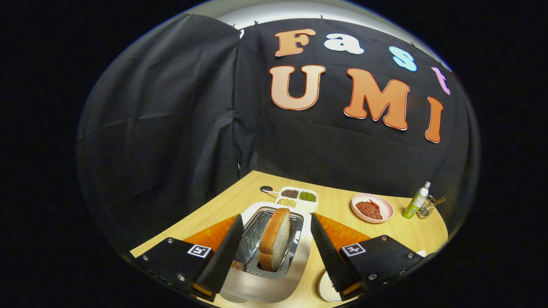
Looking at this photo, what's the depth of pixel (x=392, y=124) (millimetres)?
Depth: 512 mm.
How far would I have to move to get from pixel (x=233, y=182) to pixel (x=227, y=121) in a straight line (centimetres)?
My estimate is 50.0 cm.
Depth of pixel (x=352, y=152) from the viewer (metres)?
Pixel (x=352, y=152) sits about 0.670 m away.
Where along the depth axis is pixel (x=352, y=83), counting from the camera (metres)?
It's 0.536 m away.
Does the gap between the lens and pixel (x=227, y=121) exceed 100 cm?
no
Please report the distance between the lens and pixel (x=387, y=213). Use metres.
Somewhere near 0.412 m.
